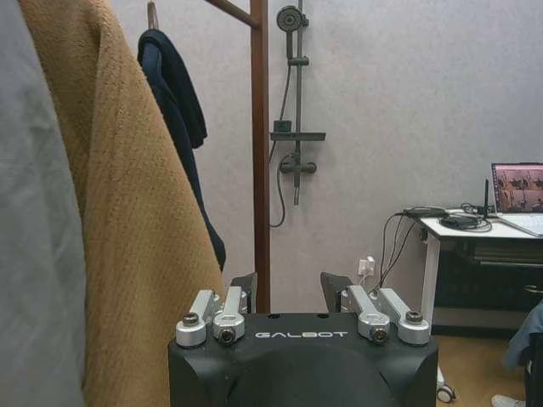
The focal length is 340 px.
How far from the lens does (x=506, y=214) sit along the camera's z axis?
1469 millimetres

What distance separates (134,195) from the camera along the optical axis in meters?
0.250

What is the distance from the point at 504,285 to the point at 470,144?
72.9 cm

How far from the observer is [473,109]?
5.495 ft

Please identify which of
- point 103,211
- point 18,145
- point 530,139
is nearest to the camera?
point 18,145

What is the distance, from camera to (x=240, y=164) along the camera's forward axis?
1.864 meters

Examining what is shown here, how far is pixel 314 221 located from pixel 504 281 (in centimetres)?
97.9

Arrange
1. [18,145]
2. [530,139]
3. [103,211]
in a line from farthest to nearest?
[530,139] → [103,211] → [18,145]

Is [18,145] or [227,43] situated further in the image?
[227,43]

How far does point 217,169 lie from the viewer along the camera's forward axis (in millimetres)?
1886

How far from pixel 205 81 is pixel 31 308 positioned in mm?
1808

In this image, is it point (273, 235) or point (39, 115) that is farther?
point (273, 235)

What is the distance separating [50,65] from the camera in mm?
235

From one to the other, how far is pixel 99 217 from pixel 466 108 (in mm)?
1884

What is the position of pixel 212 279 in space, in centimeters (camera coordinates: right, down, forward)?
(-5.2, 6.7, 29.2)

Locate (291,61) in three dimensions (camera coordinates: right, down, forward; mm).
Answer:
(98, -705, 1663)

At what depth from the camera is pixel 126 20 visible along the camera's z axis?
69.80 inches

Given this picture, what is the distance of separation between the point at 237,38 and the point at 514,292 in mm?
1893

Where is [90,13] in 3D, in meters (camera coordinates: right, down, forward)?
(-0.132, -0.139, 0.244)

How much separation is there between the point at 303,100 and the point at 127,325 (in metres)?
1.672

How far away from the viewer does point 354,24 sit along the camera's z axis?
5.464 ft

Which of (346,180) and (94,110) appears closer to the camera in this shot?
(94,110)

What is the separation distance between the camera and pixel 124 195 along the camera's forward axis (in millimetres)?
246
